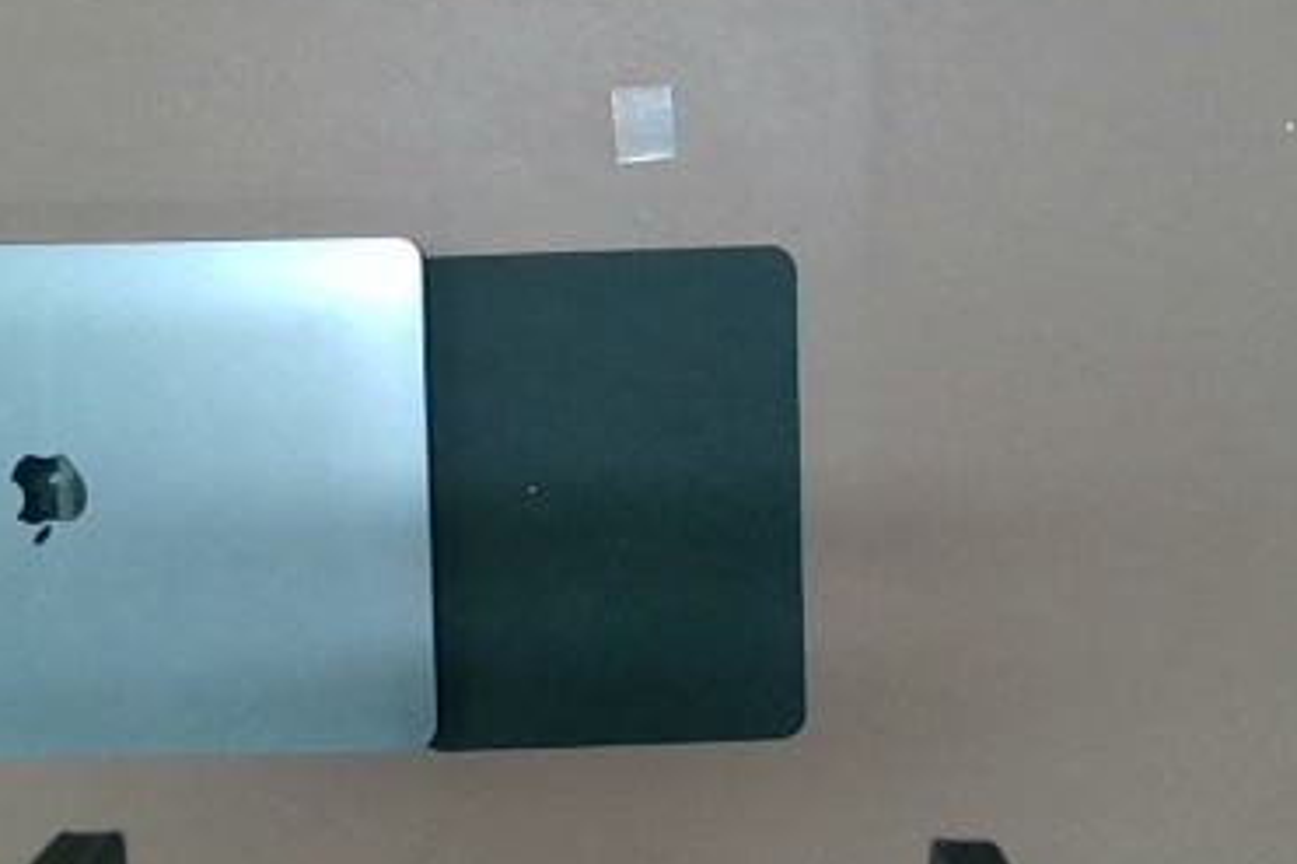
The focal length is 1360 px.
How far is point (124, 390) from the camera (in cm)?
54.3
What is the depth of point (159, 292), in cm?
54.1
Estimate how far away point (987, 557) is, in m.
0.564
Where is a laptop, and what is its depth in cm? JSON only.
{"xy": [26, 498], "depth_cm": 54.5}
